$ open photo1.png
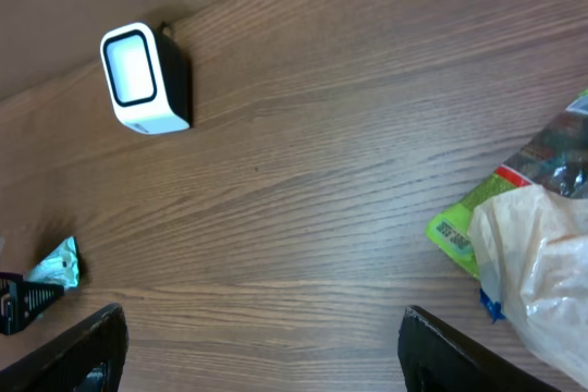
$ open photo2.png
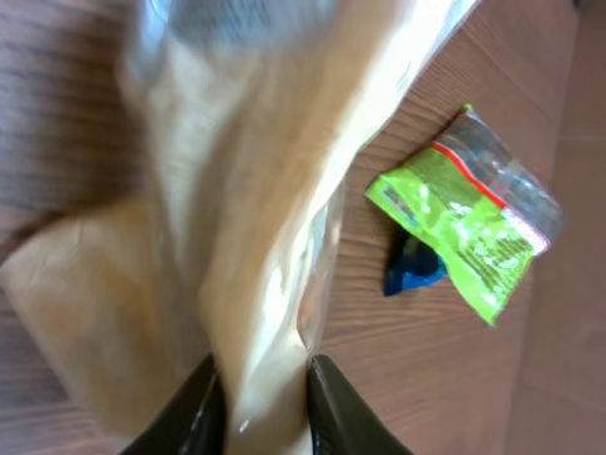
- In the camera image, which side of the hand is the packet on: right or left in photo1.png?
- Right.
